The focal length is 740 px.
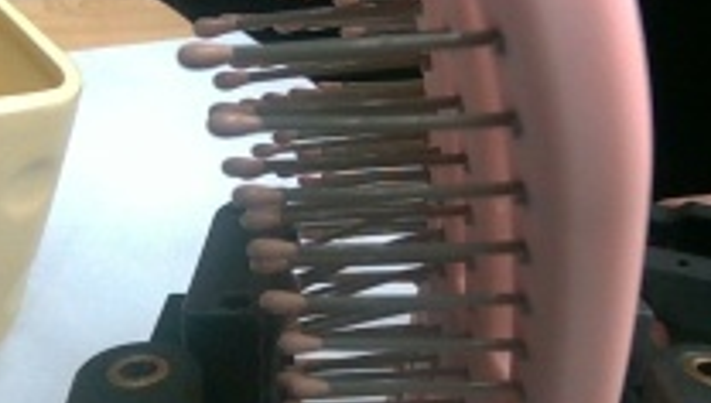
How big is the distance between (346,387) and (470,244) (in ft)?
0.074

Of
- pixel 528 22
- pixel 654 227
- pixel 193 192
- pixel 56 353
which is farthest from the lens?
pixel 193 192

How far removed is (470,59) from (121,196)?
31.4 centimetres

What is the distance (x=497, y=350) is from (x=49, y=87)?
7.01 inches

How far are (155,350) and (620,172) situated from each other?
0.049 m

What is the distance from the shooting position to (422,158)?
7.7 centimetres

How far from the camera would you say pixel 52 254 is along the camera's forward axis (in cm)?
30.2

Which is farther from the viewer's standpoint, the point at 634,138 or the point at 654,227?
the point at 654,227

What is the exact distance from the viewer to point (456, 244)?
0.070 metres

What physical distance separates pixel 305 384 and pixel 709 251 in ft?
0.602

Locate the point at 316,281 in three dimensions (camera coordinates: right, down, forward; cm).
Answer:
(-0.4, 0.9, 8.1)

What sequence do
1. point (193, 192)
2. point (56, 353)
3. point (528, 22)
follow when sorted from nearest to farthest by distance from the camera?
1. point (528, 22)
2. point (56, 353)
3. point (193, 192)

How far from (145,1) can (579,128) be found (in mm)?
567

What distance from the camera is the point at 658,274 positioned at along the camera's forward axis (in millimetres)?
217

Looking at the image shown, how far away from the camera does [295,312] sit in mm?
79

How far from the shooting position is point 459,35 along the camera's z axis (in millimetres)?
61

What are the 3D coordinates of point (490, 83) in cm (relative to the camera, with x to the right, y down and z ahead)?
(1.1, -1.0, 6.2)

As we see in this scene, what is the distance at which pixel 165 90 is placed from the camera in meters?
0.451

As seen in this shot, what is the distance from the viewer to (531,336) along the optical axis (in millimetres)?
68

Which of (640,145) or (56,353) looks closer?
(640,145)

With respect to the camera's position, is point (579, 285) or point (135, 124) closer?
point (579, 285)

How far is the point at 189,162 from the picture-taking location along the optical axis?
402mm

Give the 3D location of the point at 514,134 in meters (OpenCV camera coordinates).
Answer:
(0.013, -0.005, 0.062)
